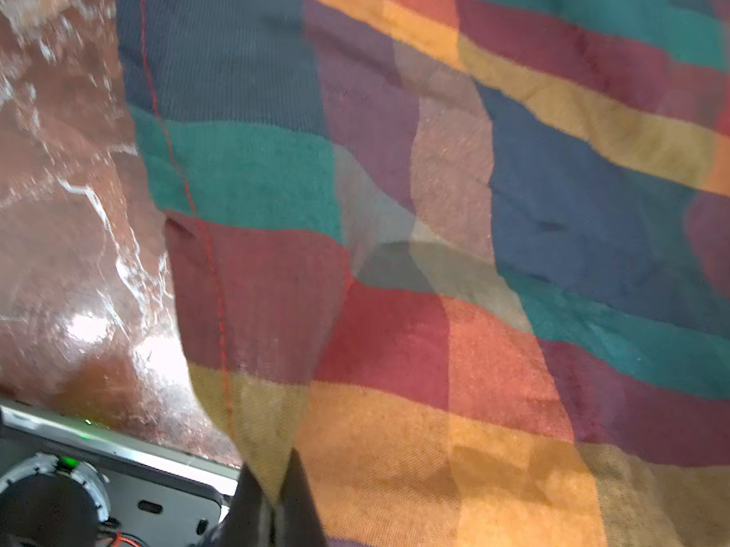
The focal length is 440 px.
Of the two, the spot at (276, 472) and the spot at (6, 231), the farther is the spot at (6, 231).
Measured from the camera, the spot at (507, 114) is 0.284 meters away.
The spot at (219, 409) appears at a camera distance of 0.126 meters.
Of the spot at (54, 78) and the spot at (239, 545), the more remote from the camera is the spot at (54, 78).
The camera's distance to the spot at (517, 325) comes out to 0.280 meters.
